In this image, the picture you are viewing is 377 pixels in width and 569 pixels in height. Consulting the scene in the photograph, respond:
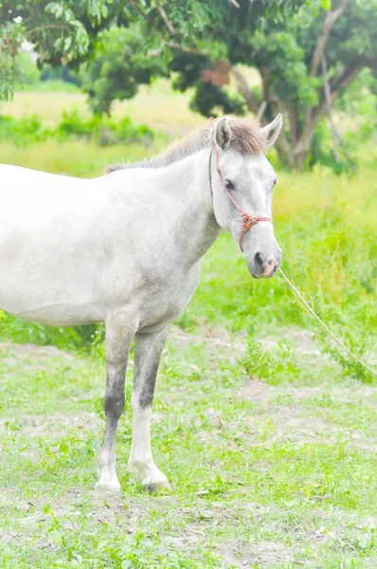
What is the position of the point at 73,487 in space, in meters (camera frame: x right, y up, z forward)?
(-0.67, -1.18, 4.52)

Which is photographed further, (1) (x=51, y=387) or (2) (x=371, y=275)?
(2) (x=371, y=275)

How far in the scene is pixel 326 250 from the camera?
9.16m

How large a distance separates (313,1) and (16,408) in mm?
5640

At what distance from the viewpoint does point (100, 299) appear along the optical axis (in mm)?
4531

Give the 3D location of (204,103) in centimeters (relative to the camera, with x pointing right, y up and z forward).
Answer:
(37, 429, 1842)

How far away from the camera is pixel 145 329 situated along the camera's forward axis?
471cm

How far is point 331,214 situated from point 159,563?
8.16 meters

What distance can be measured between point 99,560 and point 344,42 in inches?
603

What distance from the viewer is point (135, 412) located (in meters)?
4.80

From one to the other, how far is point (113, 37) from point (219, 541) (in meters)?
14.1

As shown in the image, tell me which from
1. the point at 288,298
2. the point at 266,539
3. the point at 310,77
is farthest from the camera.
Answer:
the point at 310,77

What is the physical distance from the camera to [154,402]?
19.7 ft

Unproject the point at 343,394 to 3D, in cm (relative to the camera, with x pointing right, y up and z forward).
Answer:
(128, -91, 643)

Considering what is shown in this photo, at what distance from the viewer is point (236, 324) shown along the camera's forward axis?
8.27 meters

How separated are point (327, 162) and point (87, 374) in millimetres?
13349

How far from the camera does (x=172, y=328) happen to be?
26.9ft

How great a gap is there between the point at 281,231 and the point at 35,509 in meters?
7.32

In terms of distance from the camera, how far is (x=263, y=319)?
27.7 ft

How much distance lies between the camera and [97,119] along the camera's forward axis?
26.1 metres

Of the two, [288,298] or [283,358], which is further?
[288,298]

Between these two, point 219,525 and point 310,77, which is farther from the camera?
point 310,77

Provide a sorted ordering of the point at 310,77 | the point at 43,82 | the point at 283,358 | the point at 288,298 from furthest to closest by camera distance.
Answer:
the point at 43,82 > the point at 310,77 > the point at 288,298 > the point at 283,358
